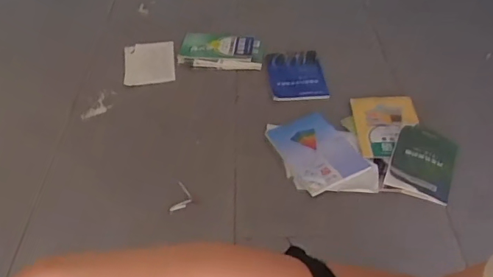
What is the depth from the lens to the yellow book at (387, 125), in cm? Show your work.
Edges: (353, 122), (419, 122)
Physical span across the line of sight ≈ 20.9 cm
Span in pixels = 419 − 353 = 66 px
Focal length ≈ 460 px
Distance from the camera = focal length × physical span ÷ span in pixels = 460 × 20.9 ÷ 66 = 145.7 cm
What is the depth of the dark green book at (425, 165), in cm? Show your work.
Edges: (391, 153), (453, 175)
Physical span across the line of sight ≈ 19.0 cm
Span in pixels = √((453 − 391)² + (175 − 153)²) = 66 px
Distance from the camera = focal length × physical span ÷ span in pixels = 460 × 19.0 ÷ 66 = 132.4 cm
